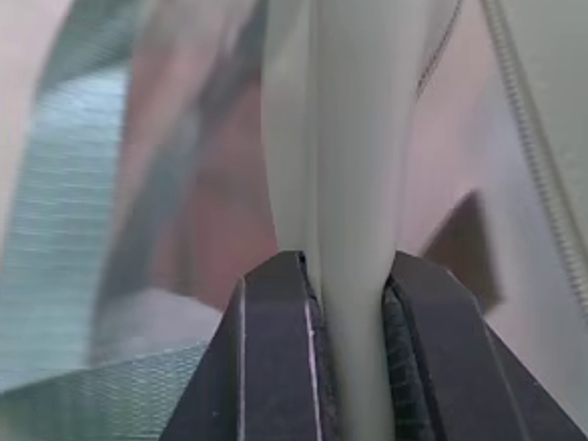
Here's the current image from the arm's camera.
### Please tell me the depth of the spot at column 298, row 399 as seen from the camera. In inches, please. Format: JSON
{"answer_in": 2.5}

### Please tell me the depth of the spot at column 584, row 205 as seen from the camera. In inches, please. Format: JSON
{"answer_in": 4.2}

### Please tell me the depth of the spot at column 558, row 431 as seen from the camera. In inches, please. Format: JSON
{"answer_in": 2.5}

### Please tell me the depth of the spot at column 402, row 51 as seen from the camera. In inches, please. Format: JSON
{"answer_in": 3.7}

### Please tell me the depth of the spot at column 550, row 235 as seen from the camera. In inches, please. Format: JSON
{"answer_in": 4.2}

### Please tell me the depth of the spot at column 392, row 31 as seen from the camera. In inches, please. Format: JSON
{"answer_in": 3.7}

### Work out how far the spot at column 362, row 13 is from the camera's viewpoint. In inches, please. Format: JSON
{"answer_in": 3.8}

